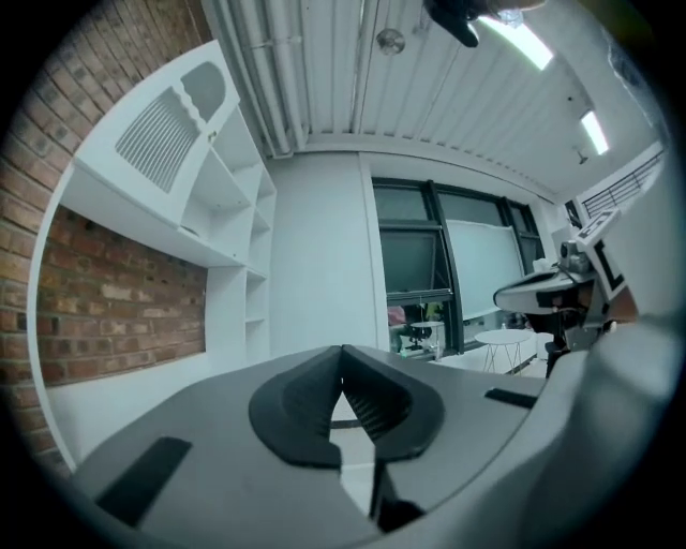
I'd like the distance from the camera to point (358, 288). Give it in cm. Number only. 126
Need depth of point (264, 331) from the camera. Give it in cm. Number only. 88
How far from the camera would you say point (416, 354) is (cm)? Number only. 152
